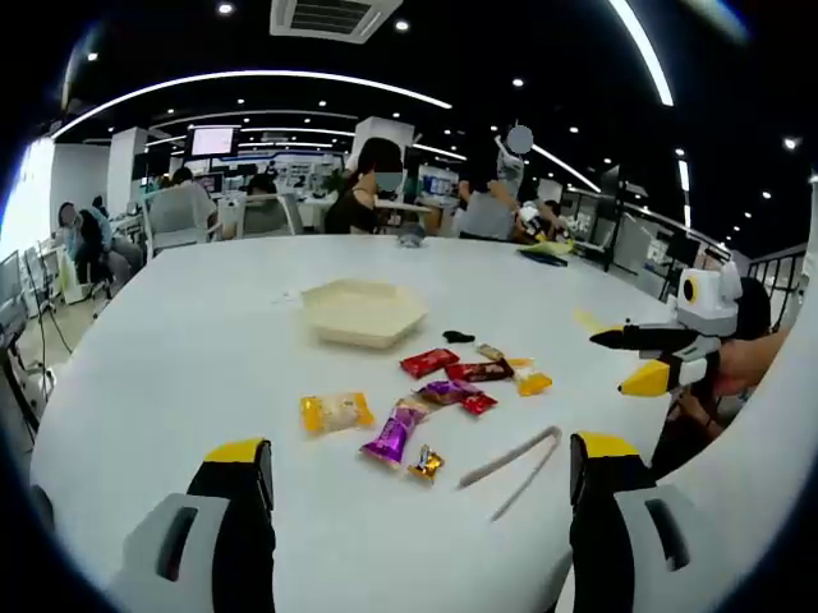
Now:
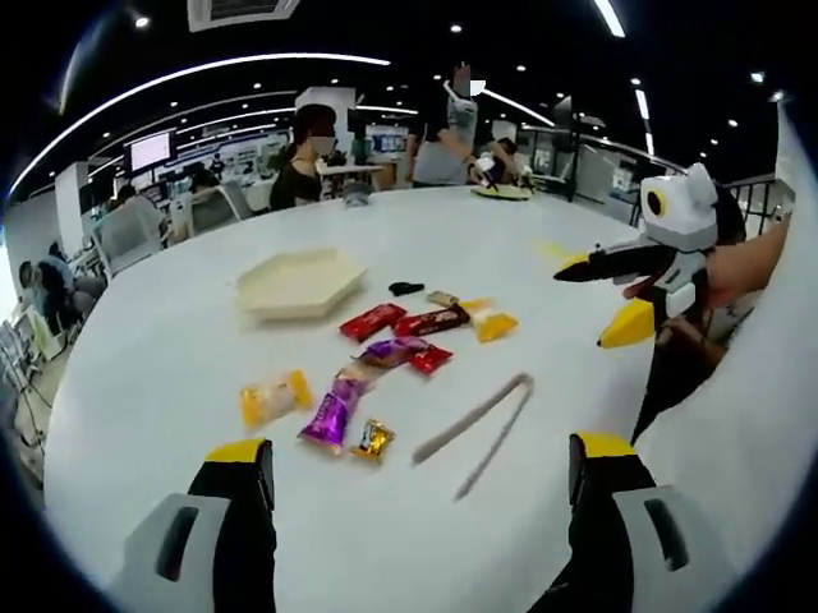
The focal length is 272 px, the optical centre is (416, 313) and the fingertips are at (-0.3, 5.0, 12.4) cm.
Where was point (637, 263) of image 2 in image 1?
[663, 340]
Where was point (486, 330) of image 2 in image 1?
[525, 386]
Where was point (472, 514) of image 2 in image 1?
[501, 535]
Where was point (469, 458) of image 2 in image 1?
[505, 489]
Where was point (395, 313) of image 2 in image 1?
[450, 358]
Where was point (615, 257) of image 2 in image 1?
[645, 332]
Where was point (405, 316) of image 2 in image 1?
[458, 362]
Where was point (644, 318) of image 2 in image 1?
[660, 375]
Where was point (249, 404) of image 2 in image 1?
[312, 414]
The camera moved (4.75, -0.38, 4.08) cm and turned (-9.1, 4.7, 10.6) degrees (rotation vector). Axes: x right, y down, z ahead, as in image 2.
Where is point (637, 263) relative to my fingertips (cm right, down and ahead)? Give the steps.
Match in image 1: (663, 340)
Lens distortion: too large to triangulate
Estimated depth ≈ 20.8 cm
Right of the camera ≈ 22.8 cm
Down from the camera ≈ -5.2 cm
Offset = (right, down, depth) - fingertips = (22.8, -5.2, 20.8) - (-0.3, 5.0, 12.4) = (23.1, -10.2, 8.4) cm
Between the fingers? no
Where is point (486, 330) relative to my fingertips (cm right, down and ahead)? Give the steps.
Match in image 1: (525, 386)
Lens distortion: too large to triangulate
Estimated depth ≈ 32.0 cm
Right of the camera ≈ 8.4 cm
Down from the camera ≈ 2.0 cm
Offset = (right, down, depth) - fingertips = (8.4, 2.0, 32.0) - (-0.3, 5.0, 12.4) = (8.7, -3.0, 19.6) cm
Between the fingers? no
